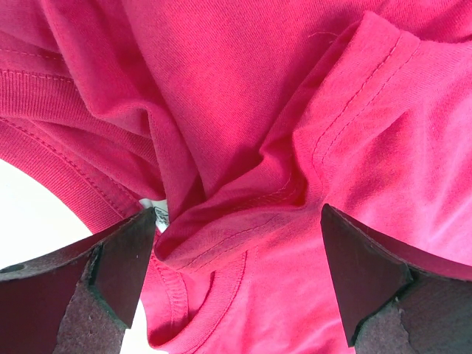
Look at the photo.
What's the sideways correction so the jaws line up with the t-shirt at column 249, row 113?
Right: 0.6 cm
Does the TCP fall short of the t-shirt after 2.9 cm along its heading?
Nope
